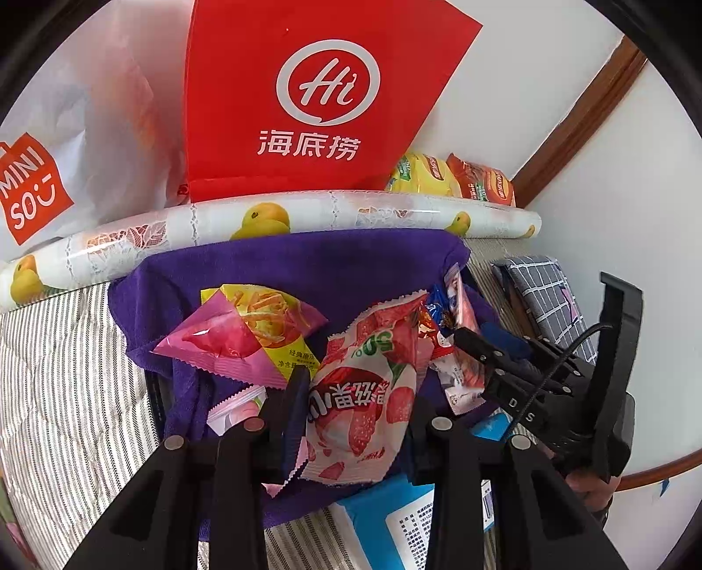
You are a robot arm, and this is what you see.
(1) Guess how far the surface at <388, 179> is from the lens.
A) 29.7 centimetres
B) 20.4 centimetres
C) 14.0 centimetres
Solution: A
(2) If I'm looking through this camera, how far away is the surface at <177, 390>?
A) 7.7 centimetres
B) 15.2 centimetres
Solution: B
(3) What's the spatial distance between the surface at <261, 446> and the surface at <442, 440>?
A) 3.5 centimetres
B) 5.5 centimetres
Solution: B
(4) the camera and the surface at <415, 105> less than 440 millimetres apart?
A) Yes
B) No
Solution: A
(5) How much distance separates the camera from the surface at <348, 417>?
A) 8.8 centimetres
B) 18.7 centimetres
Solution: A
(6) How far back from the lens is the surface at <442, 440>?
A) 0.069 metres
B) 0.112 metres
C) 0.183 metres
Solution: A
